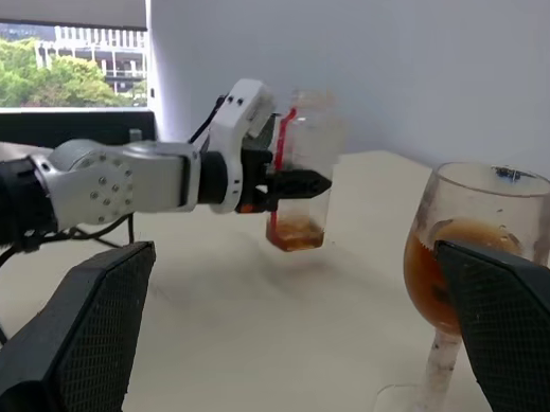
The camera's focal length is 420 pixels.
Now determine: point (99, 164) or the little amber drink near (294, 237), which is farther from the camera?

The little amber drink near (294, 237) is the farther one.

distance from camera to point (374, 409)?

26.1 cm or so.

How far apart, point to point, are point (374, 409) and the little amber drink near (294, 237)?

18.8 cm or so.

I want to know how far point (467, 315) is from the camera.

Around 9.1 cm.

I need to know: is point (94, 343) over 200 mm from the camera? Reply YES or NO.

NO

